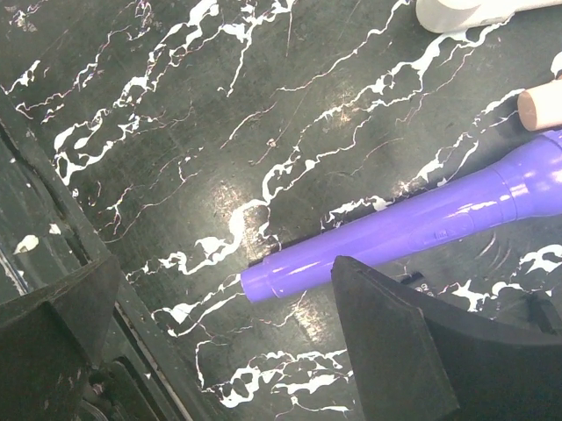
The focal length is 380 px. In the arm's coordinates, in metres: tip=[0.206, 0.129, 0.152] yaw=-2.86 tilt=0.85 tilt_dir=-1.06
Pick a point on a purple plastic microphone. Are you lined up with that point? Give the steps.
Purple plastic microphone: at (537, 183)
Spot straight below the gripper: (272, 229)
Gap right in the picture ≈ 0.151 m
Gap up in the picture ≈ 0.031 m
Picture right, in the arm's axes = (cos(yaw), sin(yaw)) = (cos(-2.86), sin(-2.86)) = (-0.961, -0.278)
Picture up, in the arm's axes = (-sin(yaw), cos(yaw)) = (0.278, -0.961)
Move = gap right × picture right + gap up × picture up = 0.151 × (-0.961, -0.278) + 0.031 × (0.278, -0.961) = (-0.136, -0.072) m
Goal = tip + move = (0.206, 0.129) + (-0.136, -0.072) = (0.070, 0.057) m
Length of the move = √((-0.136)² + (-0.072)²) = 0.154 m
Lined up (within 0.02 m)? 0.154 ≥ 0.02, so no
